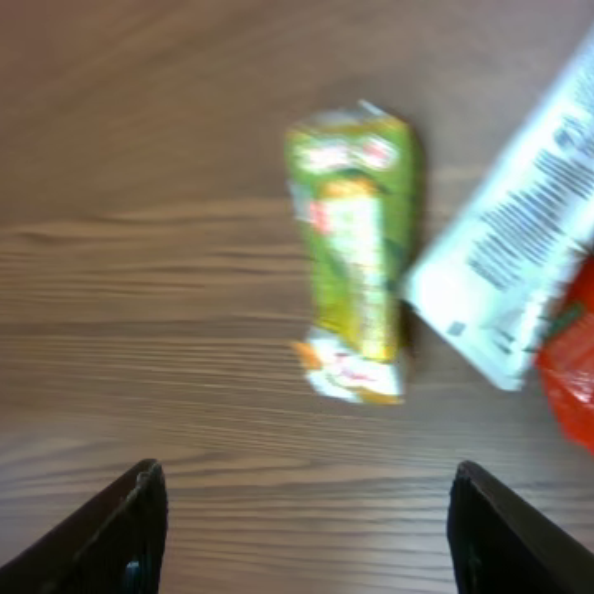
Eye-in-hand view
(1) Distance and direction, both horizontal and vertical, from the gripper's aim to the green packet seen at (x=348, y=147)?
Options: 0.018 m to the right, then 0.032 m down | 0.018 m to the right, then 0.032 m up
Solution: 0.018 m to the right, then 0.032 m up
(2) how far in front of the tool tip is the green packet seen at (x=348, y=147), along the approach
Options: 0.042 m | 0.172 m | 0.020 m | 0.084 m
Solution: 0.172 m
